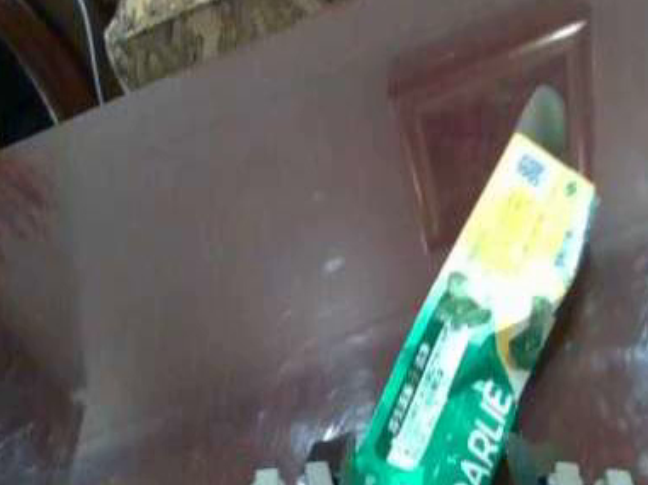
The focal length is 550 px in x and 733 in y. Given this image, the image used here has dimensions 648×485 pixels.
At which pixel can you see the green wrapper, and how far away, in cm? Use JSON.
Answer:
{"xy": [477, 356], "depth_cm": 26.0}

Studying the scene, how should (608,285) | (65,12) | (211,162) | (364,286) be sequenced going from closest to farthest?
1. (608,285)
2. (364,286)
3. (211,162)
4. (65,12)

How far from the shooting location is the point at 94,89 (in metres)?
1.041

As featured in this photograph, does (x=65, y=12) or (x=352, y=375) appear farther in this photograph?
(x=65, y=12)

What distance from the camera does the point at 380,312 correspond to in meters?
0.341

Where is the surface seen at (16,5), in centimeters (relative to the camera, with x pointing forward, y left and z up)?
(97.1, 48.3, 28.0)

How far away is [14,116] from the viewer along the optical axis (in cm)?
113.7

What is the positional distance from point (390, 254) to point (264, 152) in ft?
0.532

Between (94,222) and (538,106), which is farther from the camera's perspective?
(94,222)

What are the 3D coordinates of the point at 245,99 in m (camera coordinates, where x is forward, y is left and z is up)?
(0.544, 0.072, 0.101)

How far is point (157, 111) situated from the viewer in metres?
0.592

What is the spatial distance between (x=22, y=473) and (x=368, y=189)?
263 millimetres

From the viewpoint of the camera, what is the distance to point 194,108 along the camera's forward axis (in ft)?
1.864

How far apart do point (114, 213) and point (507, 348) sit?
0.369 metres

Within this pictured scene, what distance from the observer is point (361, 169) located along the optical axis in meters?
0.426

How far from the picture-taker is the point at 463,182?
38.1 cm

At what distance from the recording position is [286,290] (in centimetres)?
38.1

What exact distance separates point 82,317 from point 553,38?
40.1cm
